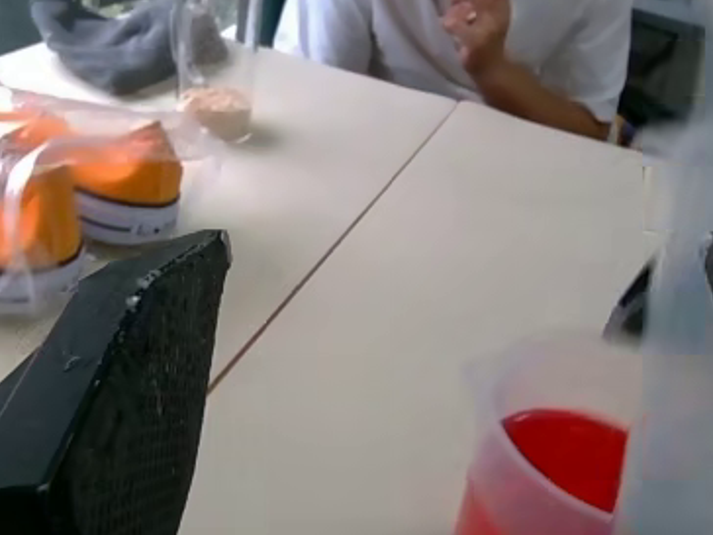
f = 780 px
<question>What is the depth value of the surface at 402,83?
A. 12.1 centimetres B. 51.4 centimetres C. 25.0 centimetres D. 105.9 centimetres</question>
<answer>D</answer>
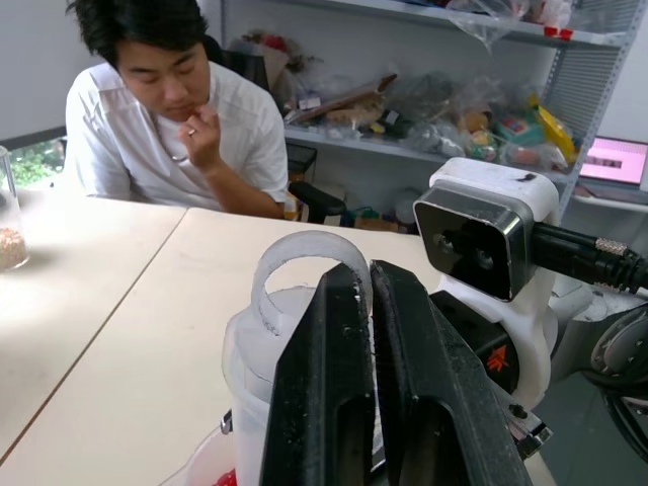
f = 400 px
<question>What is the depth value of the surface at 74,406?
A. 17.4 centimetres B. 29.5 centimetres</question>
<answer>B</answer>
